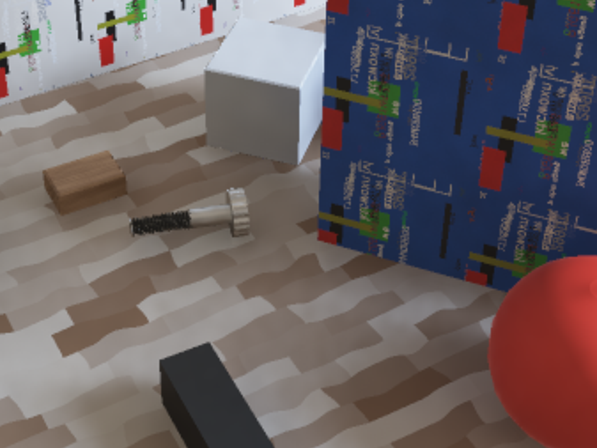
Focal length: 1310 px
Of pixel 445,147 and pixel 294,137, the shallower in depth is pixel 445,147.
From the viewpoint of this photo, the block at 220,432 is 53.0 cm away.
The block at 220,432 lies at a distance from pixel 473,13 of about 19.9 cm.
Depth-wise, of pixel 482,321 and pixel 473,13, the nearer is pixel 473,13.
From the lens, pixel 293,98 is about 66.5 cm away.
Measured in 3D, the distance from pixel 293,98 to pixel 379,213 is 8.2 cm.
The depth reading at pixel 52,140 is 70.7 cm.
